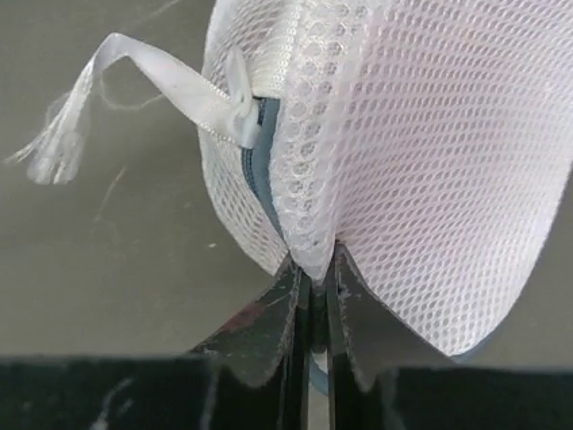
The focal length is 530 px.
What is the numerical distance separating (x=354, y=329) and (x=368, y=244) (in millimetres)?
56

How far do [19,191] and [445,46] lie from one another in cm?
19.3

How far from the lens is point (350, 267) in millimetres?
124

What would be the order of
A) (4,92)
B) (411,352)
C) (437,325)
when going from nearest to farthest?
(411,352), (437,325), (4,92)

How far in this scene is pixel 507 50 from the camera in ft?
0.47

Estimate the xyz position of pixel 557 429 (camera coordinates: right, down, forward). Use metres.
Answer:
(0.016, 0.013, 0.031)

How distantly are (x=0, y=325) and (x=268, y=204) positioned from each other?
17.3cm

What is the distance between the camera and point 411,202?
0.480 ft

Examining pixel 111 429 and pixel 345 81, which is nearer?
pixel 111 429

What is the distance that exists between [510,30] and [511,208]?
0.208ft

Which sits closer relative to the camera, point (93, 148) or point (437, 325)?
point (437, 325)

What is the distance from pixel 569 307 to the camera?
0.27 m

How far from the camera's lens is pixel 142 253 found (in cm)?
24.5

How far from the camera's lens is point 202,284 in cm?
24.7

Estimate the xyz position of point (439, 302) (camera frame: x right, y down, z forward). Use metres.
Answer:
(0.048, 0.027, 0.164)

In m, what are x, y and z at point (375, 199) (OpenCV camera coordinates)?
(0.023, -0.004, 0.137)

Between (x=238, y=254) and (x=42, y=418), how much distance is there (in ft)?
0.71

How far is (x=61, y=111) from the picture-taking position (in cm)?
24.0

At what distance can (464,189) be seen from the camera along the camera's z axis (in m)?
0.16

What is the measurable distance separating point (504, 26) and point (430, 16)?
0.03 m

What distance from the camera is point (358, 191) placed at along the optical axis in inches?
5.14

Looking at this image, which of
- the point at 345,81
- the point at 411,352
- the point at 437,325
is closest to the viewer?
the point at 411,352

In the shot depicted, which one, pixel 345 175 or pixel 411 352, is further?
pixel 345 175
